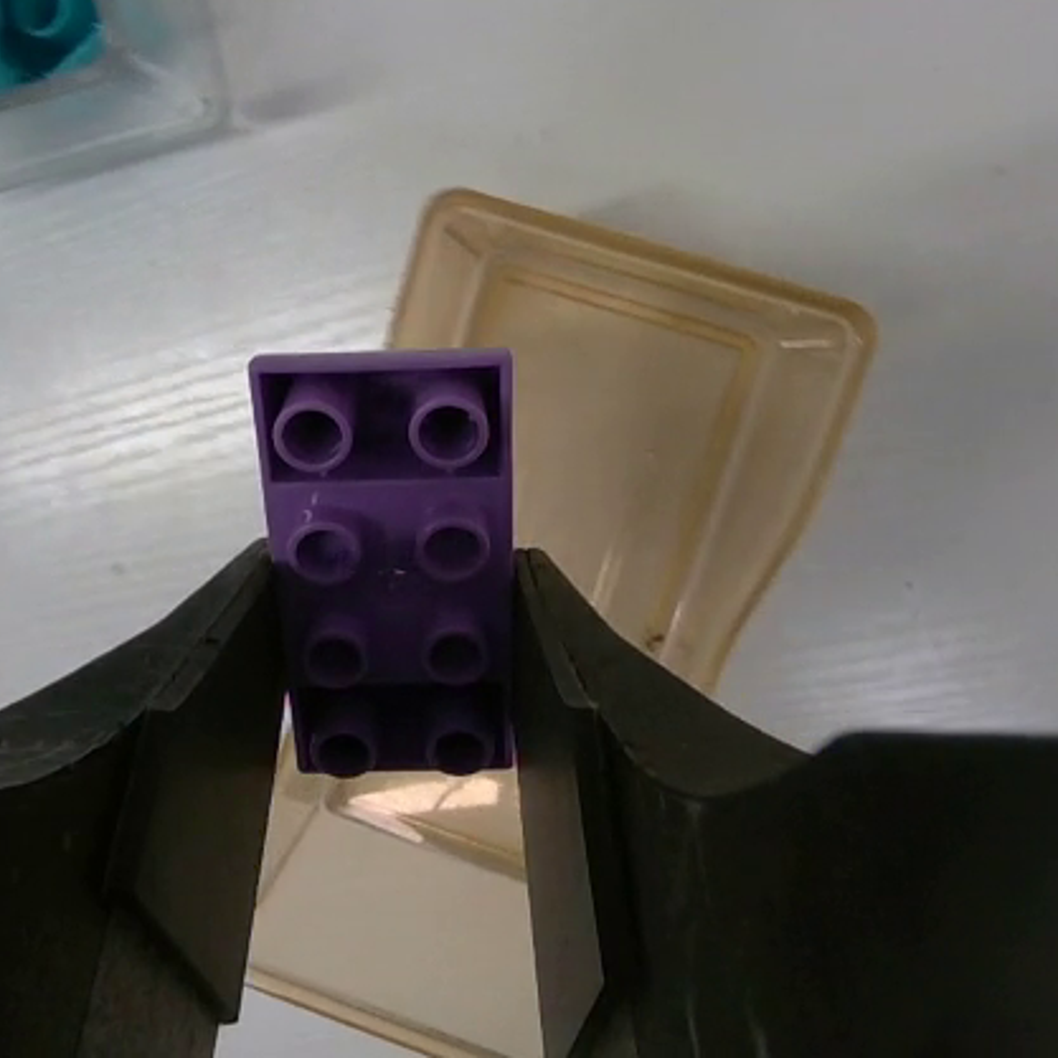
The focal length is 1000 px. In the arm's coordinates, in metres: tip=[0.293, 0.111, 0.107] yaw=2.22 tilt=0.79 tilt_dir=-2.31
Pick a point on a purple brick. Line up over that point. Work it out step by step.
Purple brick: at (384, 447)
Spot straight below the gripper: (399, 569)
Error right in the image ≈ 0.003 m
Error up in the image ≈ 0.020 m
Image right, in the arm's axes = (cos(yaw), sin(yaw)) = (cos(2.22), sin(2.22)) = (-0.605, 0.797)
Image up, in the arm's axes = (-sin(yaw), cos(yaw)) = (-0.797, -0.605)
Move = error right × image right + error up × image up = 0.003 × (-0.605, 0.797) + 0.020 × (-0.797, -0.605) = (-0.018, -0.010) m
Goal = tip + move = (0.293, 0.111) + (-0.018, -0.010) = (0.275, 0.101) m
Length of the move = √((-0.018)² + (-0.010)²) = 0.021 m
Lined up before the move (within 0.02 m)? 0.021 ≥ 0.02, so no
